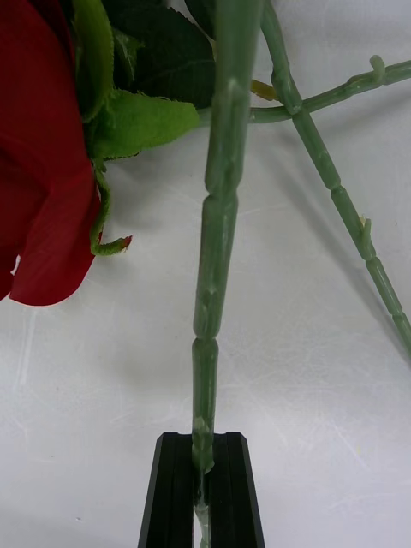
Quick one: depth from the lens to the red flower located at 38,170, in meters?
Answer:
0.068 m.
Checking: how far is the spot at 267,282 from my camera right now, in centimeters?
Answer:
14.2 cm.
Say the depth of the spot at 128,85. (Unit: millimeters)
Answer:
94 mm.
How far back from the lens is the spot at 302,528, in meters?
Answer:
0.188 m.
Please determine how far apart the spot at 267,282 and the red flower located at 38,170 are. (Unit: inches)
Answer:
3.9 in.
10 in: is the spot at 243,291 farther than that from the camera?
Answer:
No.
